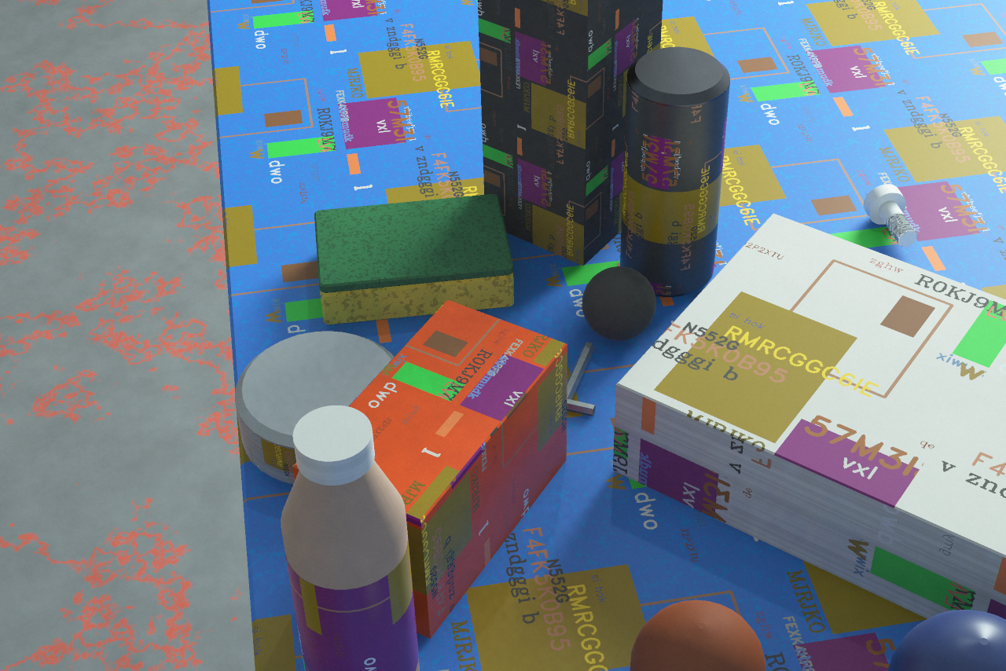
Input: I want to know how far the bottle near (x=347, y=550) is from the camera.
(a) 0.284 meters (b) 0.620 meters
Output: (b) 0.620 meters
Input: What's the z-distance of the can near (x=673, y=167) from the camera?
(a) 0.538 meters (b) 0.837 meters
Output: (b) 0.837 meters
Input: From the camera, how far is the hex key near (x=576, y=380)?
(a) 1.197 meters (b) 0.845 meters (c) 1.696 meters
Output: (b) 0.845 meters
